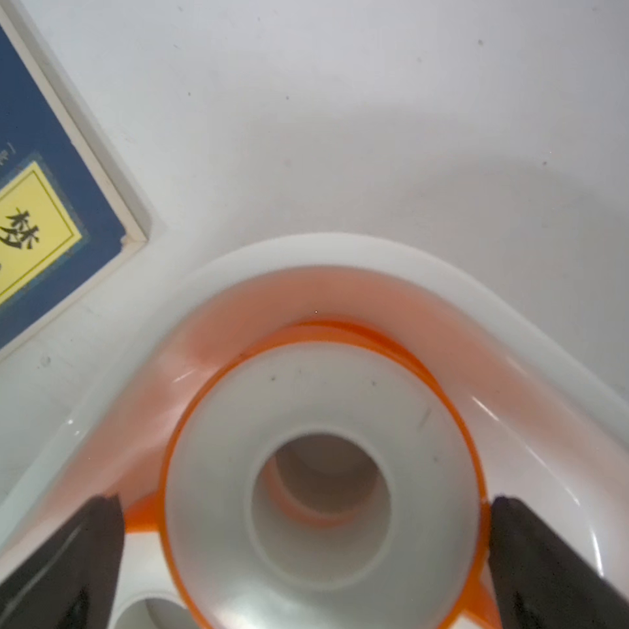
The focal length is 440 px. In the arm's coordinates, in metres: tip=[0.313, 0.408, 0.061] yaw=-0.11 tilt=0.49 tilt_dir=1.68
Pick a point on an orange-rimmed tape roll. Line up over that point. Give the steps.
Orange-rimmed tape roll: pixel (315, 384)
Spot straight below the gripper: (301, 503)
Error right in the image ≈ 0.003 m
Error up in the image ≈ 0.027 m
Image right, in the arm's axes = (cos(yaw), sin(yaw)) = (cos(-0.11), sin(-0.11)) = (0.994, -0.110)
Image up, in the arm's axes = (-sin(yaw), cos(yaw)) = (0.110, 0.994)
Move = error right · image right + error up · image up = 0.003 · (0.994, -0.110) + 0.027 · (0.110, 0.994) = (0.006, 0.027) m
Target = tip + move = (0.313, 0.408) + (0.006, 0.027) = (0.319, 0.435) m
Distance to move = √(0.006² + 0.027²) = 0.028 m
Lined up to begin with (within 0.02 m)? 0.028 ≥ 0.02, so no
